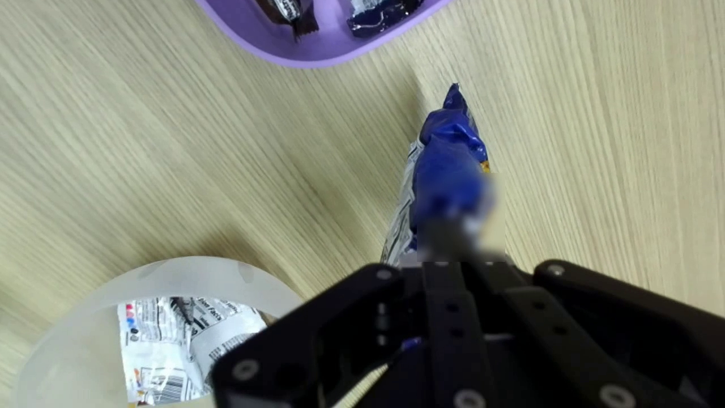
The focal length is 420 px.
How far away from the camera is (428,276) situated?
0.395ft

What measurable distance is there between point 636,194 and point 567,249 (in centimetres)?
7.5

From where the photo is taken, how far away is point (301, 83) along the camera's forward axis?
0.27m

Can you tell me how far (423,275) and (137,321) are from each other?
267mm

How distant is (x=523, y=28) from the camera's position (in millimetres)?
277

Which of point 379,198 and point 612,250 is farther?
point 612,250

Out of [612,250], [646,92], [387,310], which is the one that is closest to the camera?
[387,310]

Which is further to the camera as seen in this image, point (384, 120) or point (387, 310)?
point (384, 120)

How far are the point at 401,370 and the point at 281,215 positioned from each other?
24.3cm

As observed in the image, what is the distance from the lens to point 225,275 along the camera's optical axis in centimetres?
26.7

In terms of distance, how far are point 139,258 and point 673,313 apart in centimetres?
33.0

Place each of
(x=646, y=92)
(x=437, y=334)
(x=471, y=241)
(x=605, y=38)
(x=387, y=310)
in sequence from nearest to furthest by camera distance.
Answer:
(x=437, y=334), (x=387, y=310), (x=471, y=241), (x=605, y=38), (x=646, y=92)

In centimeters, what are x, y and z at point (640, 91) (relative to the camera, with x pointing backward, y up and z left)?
(-31.4, 8.5, -20.8)

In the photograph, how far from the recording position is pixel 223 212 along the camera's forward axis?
310 millimetres

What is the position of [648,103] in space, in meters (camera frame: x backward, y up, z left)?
(-0.320, 0.077, -0.218)

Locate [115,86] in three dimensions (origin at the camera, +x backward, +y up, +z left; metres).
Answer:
(-0.255, 0.072, 0.153)

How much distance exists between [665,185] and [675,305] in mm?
318

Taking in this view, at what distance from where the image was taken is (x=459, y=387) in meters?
0.07

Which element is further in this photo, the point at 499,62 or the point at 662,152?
the point at 662,152

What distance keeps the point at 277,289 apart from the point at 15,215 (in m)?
0.19

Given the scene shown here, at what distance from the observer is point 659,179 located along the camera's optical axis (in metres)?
0.36

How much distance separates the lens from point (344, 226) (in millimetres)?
334

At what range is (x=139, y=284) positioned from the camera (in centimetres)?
24.6
